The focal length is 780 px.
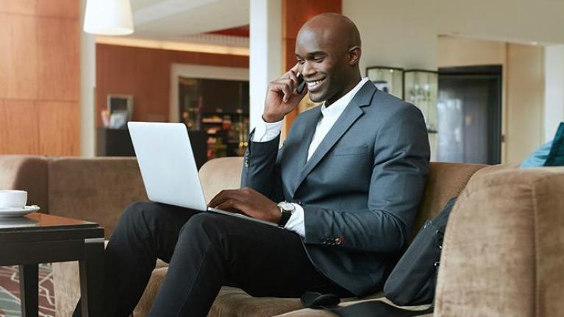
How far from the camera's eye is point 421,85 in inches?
364

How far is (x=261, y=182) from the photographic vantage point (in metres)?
2.59

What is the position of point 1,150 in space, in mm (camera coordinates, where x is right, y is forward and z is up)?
(-2482, 6895, 71)

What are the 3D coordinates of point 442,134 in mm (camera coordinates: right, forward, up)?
(2694, 13109, 395)

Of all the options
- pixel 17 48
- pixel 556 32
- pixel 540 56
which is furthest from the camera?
pixel 540 56

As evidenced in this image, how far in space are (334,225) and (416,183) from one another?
26cm

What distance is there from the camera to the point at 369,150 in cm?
225

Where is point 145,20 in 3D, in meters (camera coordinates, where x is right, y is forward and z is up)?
(-2.21, 12.60, 2.23)

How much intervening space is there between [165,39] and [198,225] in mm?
13386

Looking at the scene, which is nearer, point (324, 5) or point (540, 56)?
point (324, 5)

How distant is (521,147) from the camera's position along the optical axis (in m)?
12.8

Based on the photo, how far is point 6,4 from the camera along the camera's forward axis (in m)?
6.98

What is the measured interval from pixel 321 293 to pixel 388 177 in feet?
1.27

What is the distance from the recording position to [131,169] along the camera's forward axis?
457 centimetres

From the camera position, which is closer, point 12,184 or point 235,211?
point 235,211

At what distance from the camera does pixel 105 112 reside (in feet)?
45.0

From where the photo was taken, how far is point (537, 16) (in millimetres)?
10289

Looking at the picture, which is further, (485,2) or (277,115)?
(485,2)

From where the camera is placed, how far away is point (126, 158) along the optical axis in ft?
15.1

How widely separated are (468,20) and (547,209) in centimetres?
862

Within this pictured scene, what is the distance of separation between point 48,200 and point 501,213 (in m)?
3.54

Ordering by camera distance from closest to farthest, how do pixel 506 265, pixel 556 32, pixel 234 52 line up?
pixel 506 265 < pixel 556 32 < pixel 234 52

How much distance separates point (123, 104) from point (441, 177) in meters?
13.0
